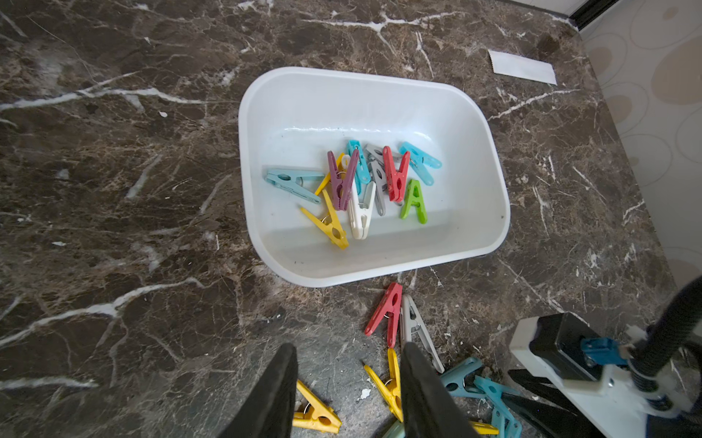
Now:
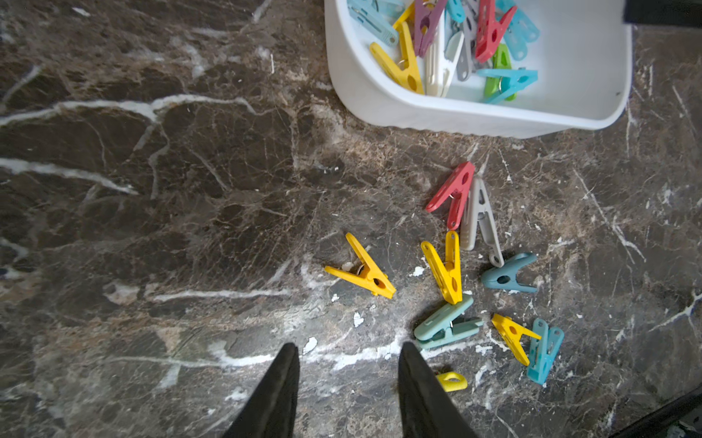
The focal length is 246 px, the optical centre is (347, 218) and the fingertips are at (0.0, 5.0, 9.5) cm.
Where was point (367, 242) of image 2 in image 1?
[313, 377]
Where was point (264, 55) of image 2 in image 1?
[210, 237]
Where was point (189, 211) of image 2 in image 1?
[144, 390]
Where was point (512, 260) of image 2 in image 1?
[458, 367]
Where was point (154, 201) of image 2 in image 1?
[112, 388]
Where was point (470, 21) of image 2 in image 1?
[380, 171]
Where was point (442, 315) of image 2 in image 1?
[393, 433]
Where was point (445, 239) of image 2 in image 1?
[387, 356]
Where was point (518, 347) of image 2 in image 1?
out of view
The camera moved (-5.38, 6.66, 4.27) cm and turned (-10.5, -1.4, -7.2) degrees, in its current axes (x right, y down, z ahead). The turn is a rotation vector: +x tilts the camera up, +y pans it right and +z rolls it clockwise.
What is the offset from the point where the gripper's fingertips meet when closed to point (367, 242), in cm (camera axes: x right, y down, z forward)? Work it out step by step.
In image 1: (313, 377)
Lens distortion: small, but non-square pixels can throw off triangulation
Depth ≈ 19.2 cm
Right of the camera = (x - centre x) × depth / focal length = (367 - 347) × 19.2 / 246 = 1.6 cm
Down from the camera = (y - centre y) × depth / focal length = (242 - 218) × 19.2 / 246 = 1.9 cm
From the fingertips = (right, down, depth) - fingertips = (1.6, 1.9, 19.2) - (0.0, 5.0, 9.5) = (1.6, -3.1, 9.7) cm
Would the fingertips close on that exact spot? no
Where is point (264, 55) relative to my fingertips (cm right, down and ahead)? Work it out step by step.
In image 1: (210, 237)
Lens distortion: small, but non-square pixels can throw off triangulation
Depth ≈ 16.8 cm
Right of the camera ≈ -5.7 cm
Down from the camera ≈ -10.5 cm
From the fingertips = (right, down, depth) - fingertips = (-5.7, -10.5, 16.8) - (0.0, 5.0, 9.5) = (-5.7, -15.5, 7.3) cm
Would the fingertips close on that exact spot? no
